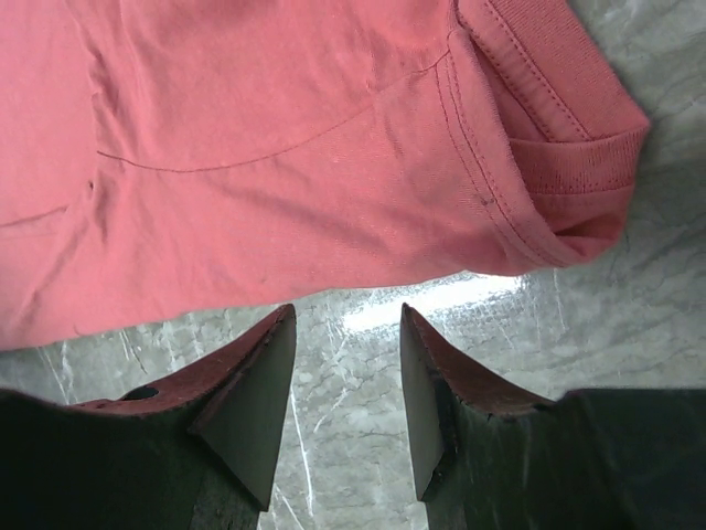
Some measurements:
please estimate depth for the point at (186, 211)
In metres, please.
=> 0.251 m
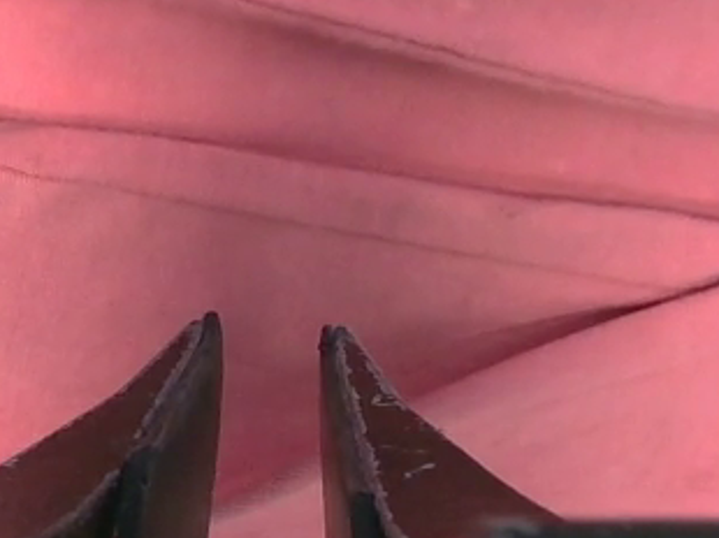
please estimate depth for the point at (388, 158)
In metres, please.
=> 0.164 m
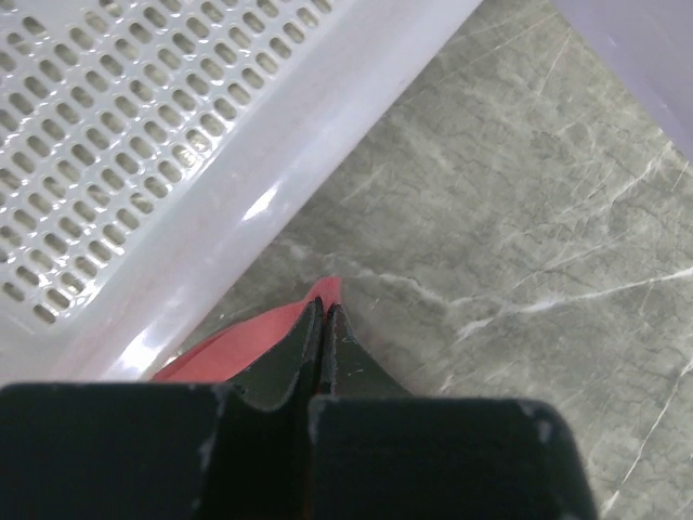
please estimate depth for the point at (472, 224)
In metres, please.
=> 0.222 m
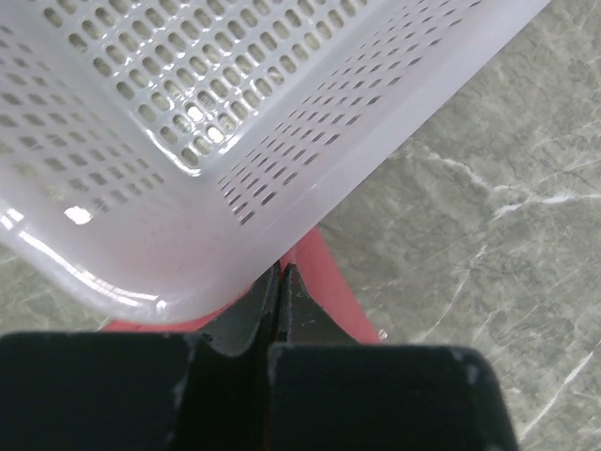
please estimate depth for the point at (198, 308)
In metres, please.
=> 0.115 m
